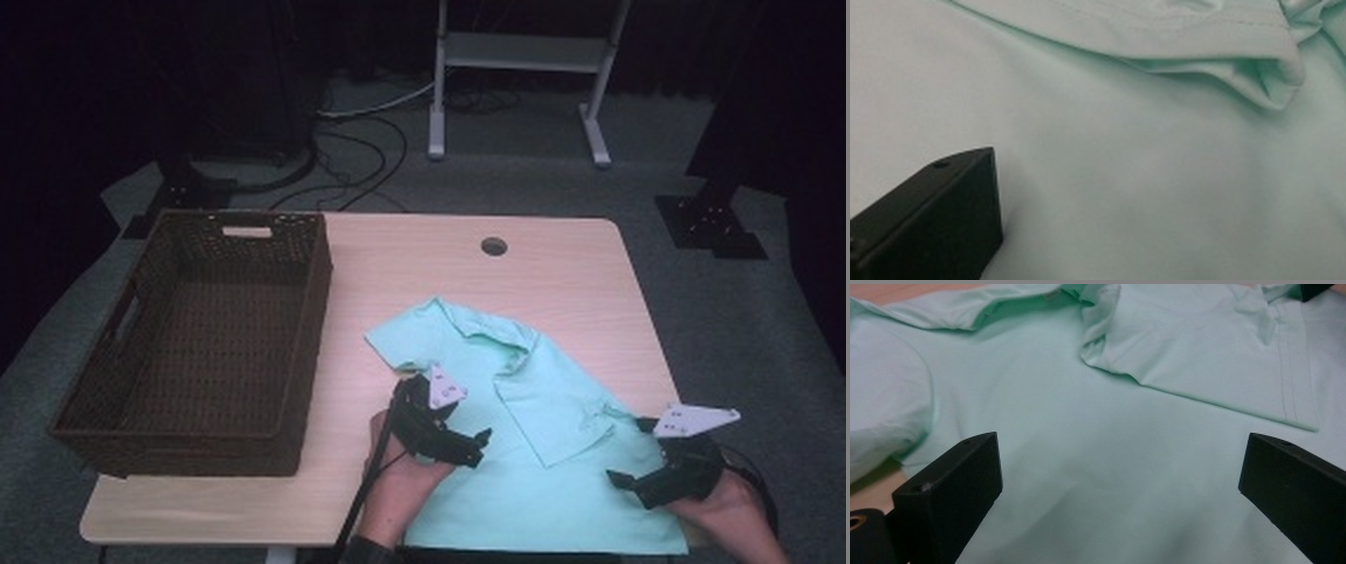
Euclidean the folded sleeve hem near (1140, 22)–pixel (1076, 157) ... 3.7 centimeters.
camera depth of the folded sleeve hem near (1140, 22) ... 10.1 centimeters.
3D distance between pixel (1152, 102) and pixel (960, 135) ... 4.3 centimeters.
distance from camera to pixel (1111, 20) ... 10.4 centimeters.
